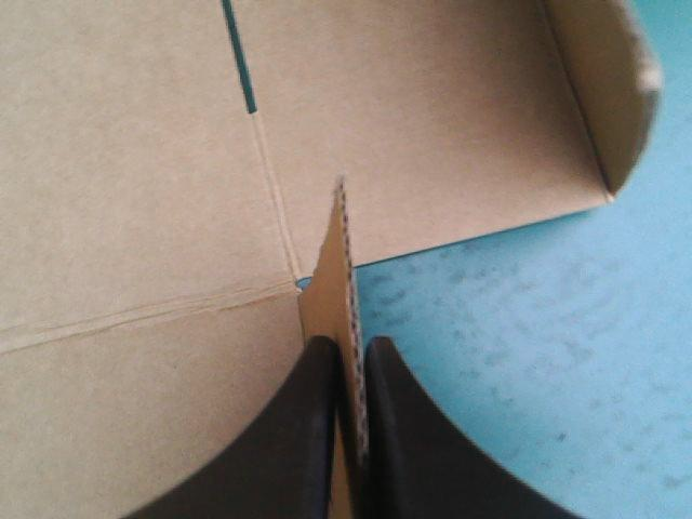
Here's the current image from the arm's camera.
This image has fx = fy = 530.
### What depth would a depth sensor at the camera report for the spot at pixel (23, 93)? (in millimeters)
Close to 201 mm.

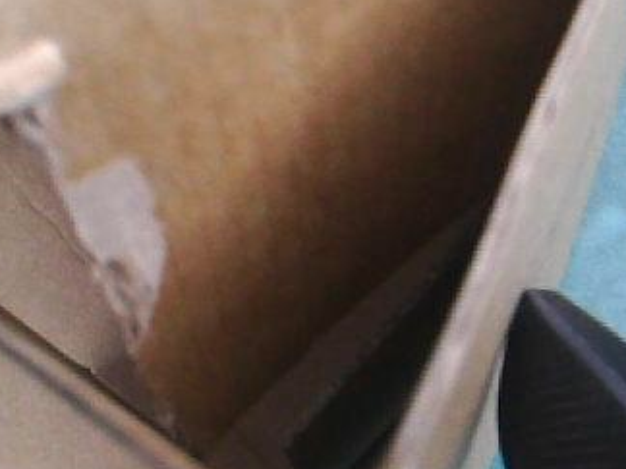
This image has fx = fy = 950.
### What depth would a depth sensor at the camera report for the spot at pixel (536, 371)? (in millimeters)
Close to 116 mm.

